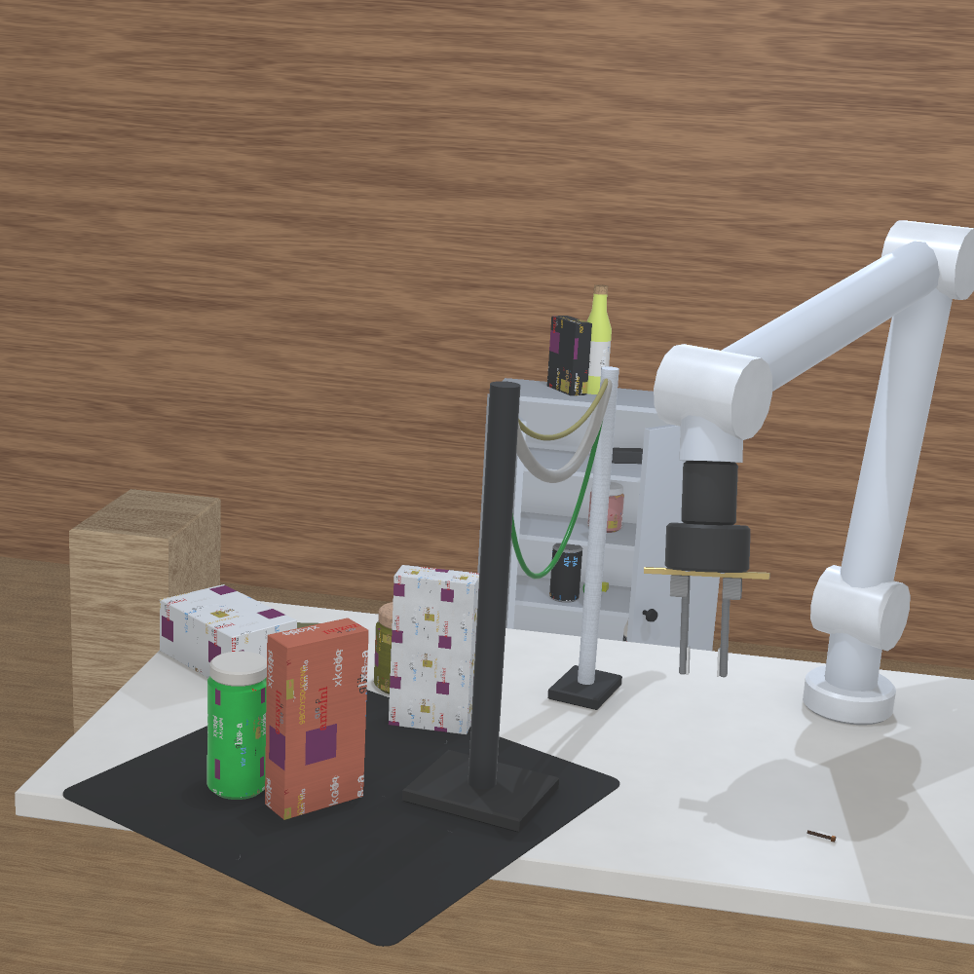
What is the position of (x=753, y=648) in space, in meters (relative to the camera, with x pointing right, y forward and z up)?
(0.706, 3.925, -0.427)

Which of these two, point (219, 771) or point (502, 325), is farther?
point (502, 325)

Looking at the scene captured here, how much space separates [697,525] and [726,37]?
243.6 centimetres

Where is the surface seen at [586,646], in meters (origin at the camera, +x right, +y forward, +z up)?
(0.119, 1.763, -0.190)

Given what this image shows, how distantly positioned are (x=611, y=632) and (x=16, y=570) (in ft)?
5.901

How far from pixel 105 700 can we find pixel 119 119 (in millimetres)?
1756

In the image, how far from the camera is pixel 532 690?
179.2cm

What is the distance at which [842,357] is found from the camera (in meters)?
3.717

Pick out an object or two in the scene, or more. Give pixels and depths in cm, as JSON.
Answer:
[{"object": "box", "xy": [432, 649], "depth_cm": 163.8}]

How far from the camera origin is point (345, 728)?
1470 mm

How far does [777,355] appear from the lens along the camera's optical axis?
1.491 meters

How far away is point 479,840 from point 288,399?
269.4 centimetres

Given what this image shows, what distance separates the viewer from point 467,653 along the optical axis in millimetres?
1632

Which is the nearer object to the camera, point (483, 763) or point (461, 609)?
point (483, 763)

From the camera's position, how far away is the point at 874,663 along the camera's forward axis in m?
1.750

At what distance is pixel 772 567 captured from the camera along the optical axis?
3891 millimetres

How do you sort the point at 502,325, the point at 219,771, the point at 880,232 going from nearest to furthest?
the point at 219,771
the point at 880,232
the point at 502,325

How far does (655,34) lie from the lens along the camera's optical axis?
3.597m
